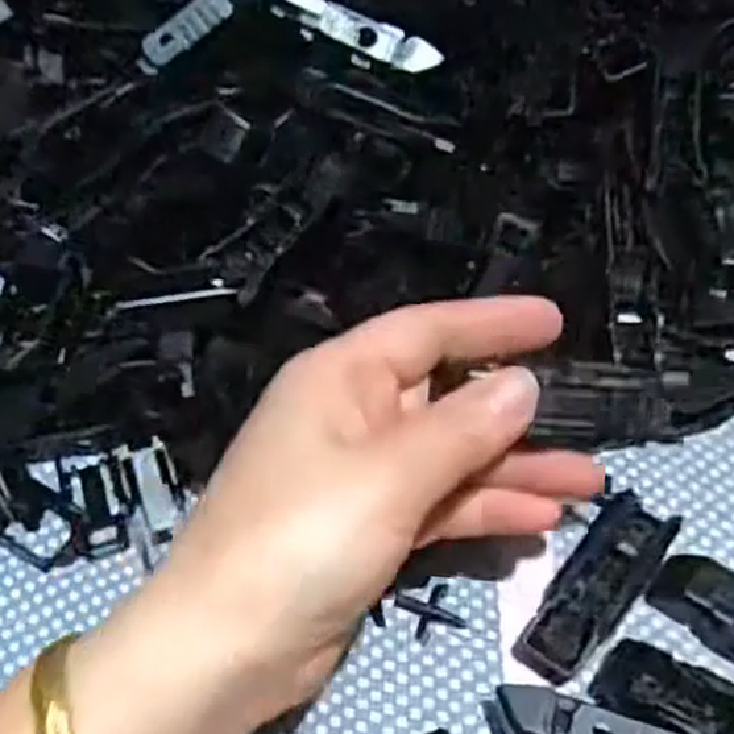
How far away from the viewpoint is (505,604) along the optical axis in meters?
0.315

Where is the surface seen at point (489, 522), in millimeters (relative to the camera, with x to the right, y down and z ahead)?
(34, 43, 278)

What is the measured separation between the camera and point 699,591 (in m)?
0.300

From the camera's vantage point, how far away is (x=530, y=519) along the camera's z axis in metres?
0.280

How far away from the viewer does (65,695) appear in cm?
21.7

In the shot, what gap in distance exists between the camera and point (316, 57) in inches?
14.29

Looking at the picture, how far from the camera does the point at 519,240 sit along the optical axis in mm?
337

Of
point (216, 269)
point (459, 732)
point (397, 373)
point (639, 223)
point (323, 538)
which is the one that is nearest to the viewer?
point (323, 538)

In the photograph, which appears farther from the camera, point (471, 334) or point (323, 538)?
point (471, 334)

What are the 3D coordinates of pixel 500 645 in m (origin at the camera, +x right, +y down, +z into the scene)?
(0.040, 0.084, 0.306)

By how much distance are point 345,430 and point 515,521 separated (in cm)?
6.3

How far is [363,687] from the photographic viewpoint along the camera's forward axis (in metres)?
0.300

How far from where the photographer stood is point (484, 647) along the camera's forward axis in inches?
12.06

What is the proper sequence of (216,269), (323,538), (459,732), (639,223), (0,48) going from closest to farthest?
(323,538) → (459,732) → (216,269) → (639,223) → (0,48)

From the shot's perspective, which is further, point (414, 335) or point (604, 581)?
point (604, 581)

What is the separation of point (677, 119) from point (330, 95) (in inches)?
4.88

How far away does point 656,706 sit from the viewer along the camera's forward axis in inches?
11.19

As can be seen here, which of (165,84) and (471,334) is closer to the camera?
(471,334)

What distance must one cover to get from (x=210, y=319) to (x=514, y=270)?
0.332 feet

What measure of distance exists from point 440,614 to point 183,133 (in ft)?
0.595

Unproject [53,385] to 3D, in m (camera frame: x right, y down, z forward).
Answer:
(-0.102, 0.006, 0.333)

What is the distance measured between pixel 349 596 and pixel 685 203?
20.7cm

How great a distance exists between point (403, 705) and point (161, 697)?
0.103 meters
